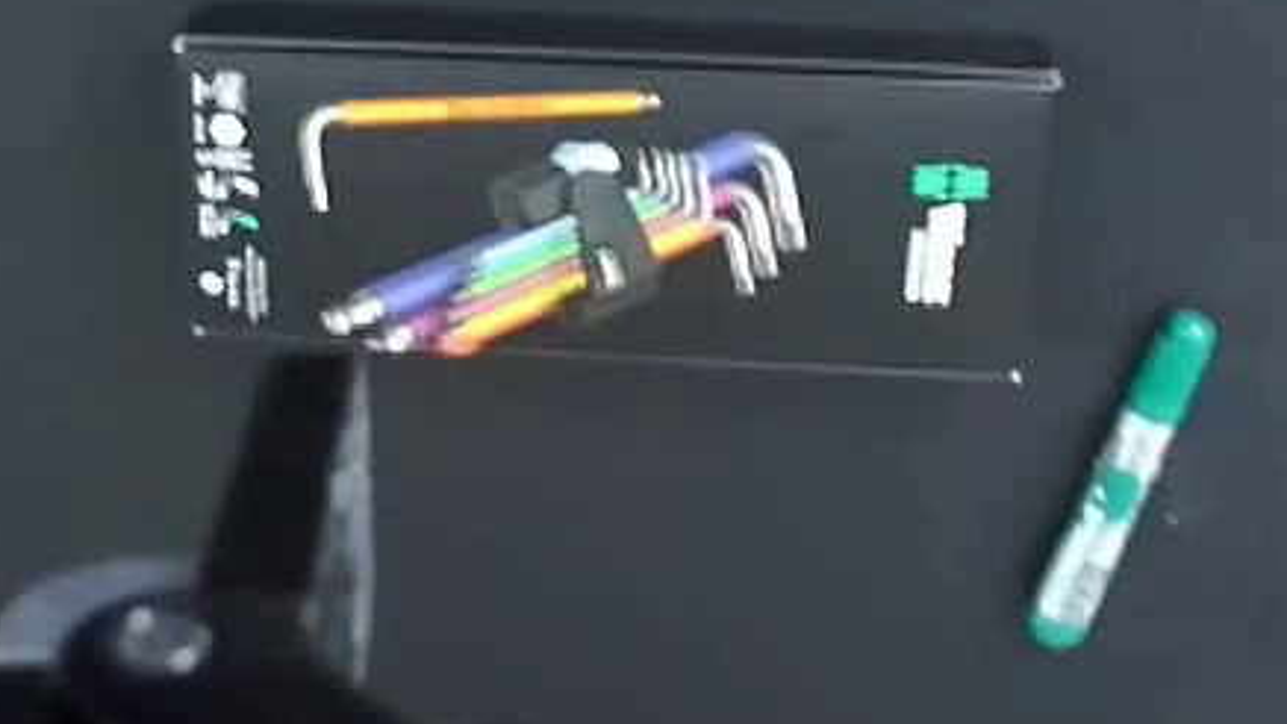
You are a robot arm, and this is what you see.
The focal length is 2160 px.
grip width for the black box (m):
0.09
true length of the black box (m):
0.24
distance the marker at column 1164, row 387 to the black box at column 484, row 181 (m):
0.21
